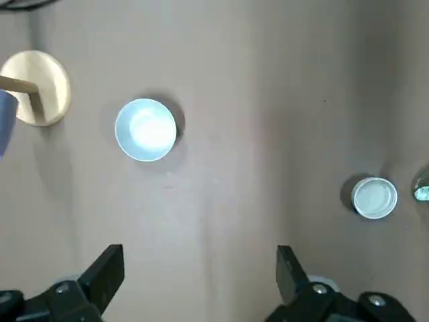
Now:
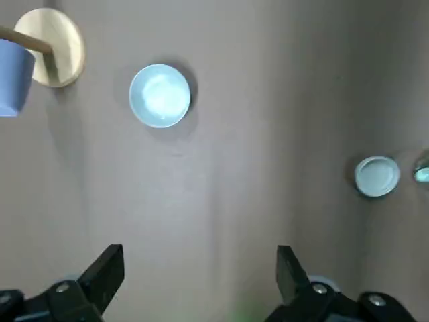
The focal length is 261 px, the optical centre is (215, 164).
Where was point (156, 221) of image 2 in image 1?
[149, 257]
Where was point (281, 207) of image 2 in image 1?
[278, 235]
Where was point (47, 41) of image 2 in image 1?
[33, 82]
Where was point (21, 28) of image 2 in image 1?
[7, 72]
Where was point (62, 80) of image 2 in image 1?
[48, 119]
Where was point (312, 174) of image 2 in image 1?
[307, 200]
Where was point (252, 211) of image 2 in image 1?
[248, 241]
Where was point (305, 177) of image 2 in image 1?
[300, 203]
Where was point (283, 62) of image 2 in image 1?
[268, 89]
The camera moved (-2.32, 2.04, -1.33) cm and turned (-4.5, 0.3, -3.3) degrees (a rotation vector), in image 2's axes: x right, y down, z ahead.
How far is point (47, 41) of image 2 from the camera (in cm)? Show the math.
In image 1: (33, 82)
Lens distortion: small
Without the rotation = (33, 82) rotated by (4.5, -0.3, 3.3) degrees = (31, 48)
Parallax in x = 31 - 47 = -16 px
Pixels from centre = 31 - 215 = -184 px
Depth = (focal length × move right - pixels from centre × move ahead) / parallax = (261 × (-2.32) - (-184) × (-1.33)) / (-16) = (-605.52 - 244.72) / (-16) = -850.24 / (-16) = 53.1 cm
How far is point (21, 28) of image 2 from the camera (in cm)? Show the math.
In image 1: (7, 72)
Lens distortion: small
Without the rotation = (7, 72) rotated by (4.5, -0.3, 3.3) degrees = (4, 35)
Parallax in x = 4 - 21 = -17 px
Pixels from centre = 4 - 215 = -211 px
Depth = (focal length × move right - pixels from centre × move ahead) / parallax = (261 × (-2.32) - (-211) × (-1.33)) / (-17) = (-605.52 - 280.63) / (-17) = -886.15 / (-17) = 52.1 cm
